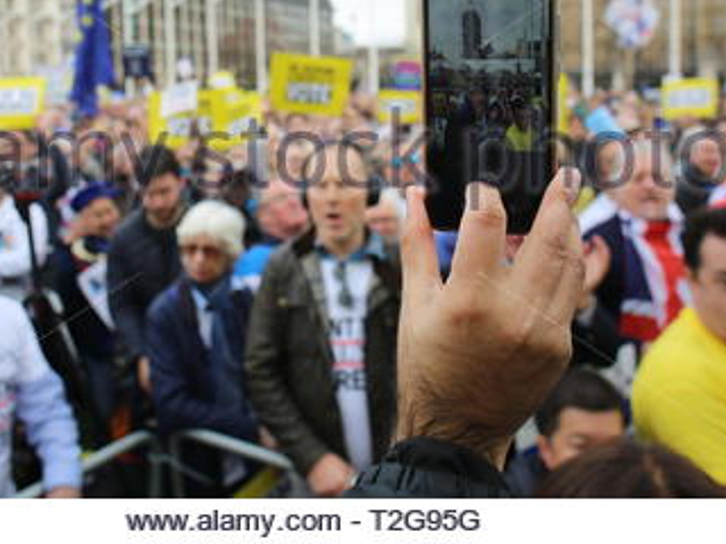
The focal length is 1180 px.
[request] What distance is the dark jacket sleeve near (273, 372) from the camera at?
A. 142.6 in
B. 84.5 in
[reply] A.
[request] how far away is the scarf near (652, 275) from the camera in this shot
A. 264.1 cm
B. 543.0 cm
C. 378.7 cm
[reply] C.
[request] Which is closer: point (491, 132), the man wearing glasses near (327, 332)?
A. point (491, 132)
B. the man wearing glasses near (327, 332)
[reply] A.
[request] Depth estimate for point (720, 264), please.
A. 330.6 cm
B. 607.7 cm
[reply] A.
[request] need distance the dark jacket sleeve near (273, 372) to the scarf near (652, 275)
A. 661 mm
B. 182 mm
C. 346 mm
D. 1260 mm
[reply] D.
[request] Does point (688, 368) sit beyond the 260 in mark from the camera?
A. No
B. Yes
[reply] A.
